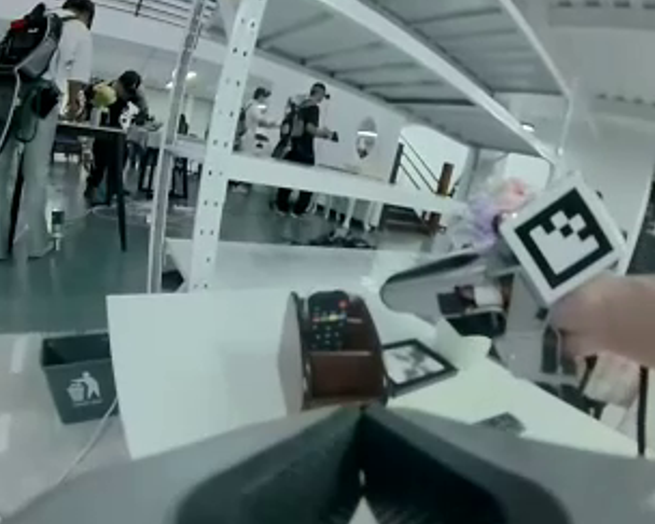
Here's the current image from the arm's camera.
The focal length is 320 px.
Question: What is the distance between the camera and pixel (x=451, y=111) (cm)? Digits only.
Answer: 132.1

Question: Check whether the camera can see a dark remote control. True or false?
Answer: True.

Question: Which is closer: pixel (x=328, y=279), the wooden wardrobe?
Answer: Not in frame.

